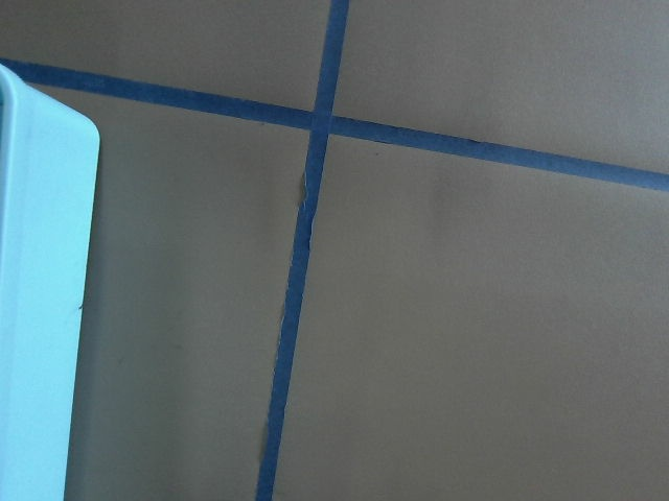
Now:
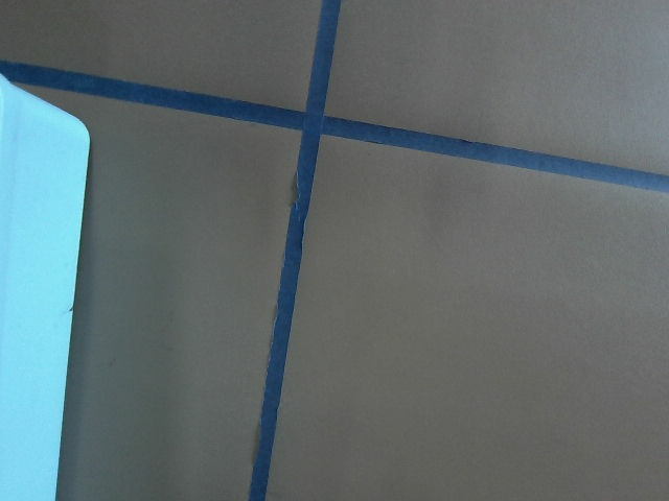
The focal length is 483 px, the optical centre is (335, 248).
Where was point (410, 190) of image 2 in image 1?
[418, 190]
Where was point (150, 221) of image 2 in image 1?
[158, 220]
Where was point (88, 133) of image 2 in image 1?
[98, 132]
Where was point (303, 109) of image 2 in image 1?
[311, 108]
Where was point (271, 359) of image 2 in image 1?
[278, 358]
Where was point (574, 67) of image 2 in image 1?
[582, 67]
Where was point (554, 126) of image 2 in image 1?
[562, 126]
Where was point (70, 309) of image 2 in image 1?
[80, 307]
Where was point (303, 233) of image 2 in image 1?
[311, 232]
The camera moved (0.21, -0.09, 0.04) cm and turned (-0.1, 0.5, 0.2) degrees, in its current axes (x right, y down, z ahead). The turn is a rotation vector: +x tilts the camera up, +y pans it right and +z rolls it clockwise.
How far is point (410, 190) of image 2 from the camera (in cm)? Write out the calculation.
Match in image 1: (418, 190)
Lens distortion: small
With the camera's turn undone = (418, 190) rotated by (0.1, -0.5, -0.2) degrees = (413, 189)
Shift in x = 413 − 410 = 3 px, too small to triangulate
Estimated depth ≈ 28.0 cm
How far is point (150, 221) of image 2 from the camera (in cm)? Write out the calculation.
Match in image 1: (158, 220)
Lens distortion: small
With the camera's turn undone = (158, 220) rotated by (0.1, -0.5, -0.2) degrees = (153, 220)
Shift in x = 153 − 150 = 3 px, too small to triangulate
Estimated depth ≈ 26.6 cm
